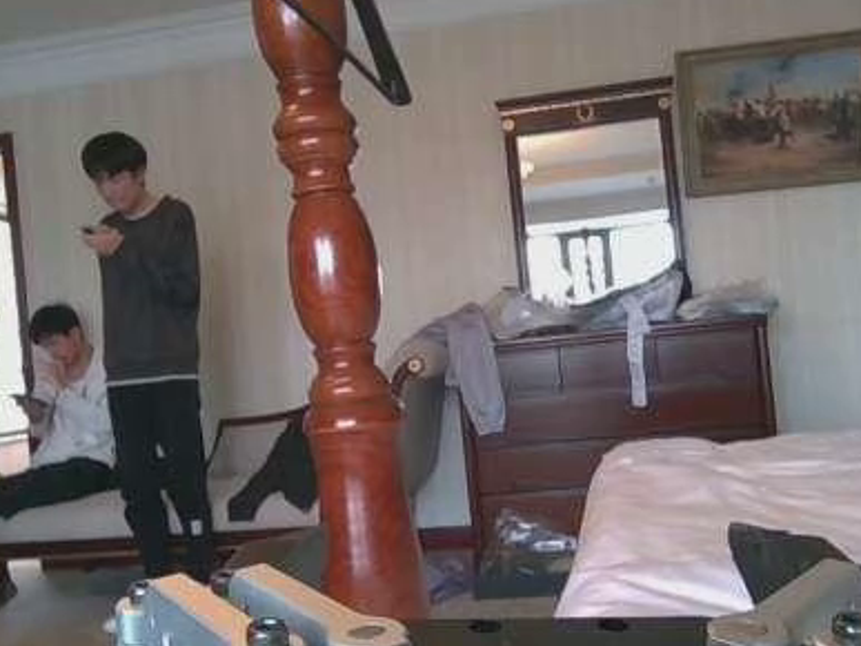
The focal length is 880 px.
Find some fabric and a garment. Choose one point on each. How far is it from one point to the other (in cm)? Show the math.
Fabric: pixel (152, 272), depth ≈ 295.6 cm
Garment: pixel (152, 413), depth ≈ 302.5 cm
Offset across the image ≈ 48.1 cm
Depth offset = 302.5 − 295.6 = 6.9 cm
Straight-line distance = √(offset across the image² + depth offset²) = √(48.1² + 6.9²) = 48.6 cm
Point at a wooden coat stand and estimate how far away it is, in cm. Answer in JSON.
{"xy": [374, 553], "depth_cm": 76.0}
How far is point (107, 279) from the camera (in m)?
3.02
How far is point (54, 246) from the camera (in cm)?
418.0
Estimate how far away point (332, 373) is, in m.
0.76
